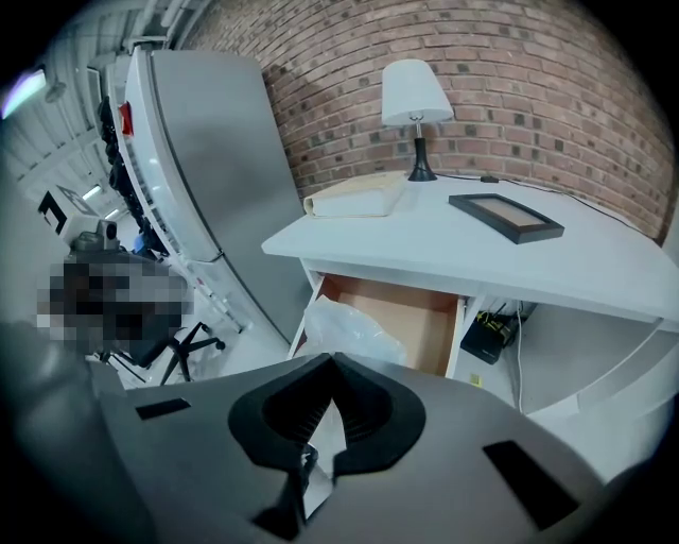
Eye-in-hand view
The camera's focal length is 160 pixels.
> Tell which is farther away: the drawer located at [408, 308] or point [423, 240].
The drawer located at [408, 308].
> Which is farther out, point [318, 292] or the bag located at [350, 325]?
Point [318, 292].
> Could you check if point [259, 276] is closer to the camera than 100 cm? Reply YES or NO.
YES.
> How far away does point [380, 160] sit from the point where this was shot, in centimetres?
Around 57.2 cm.
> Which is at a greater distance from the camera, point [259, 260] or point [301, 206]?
Point [301, 206].
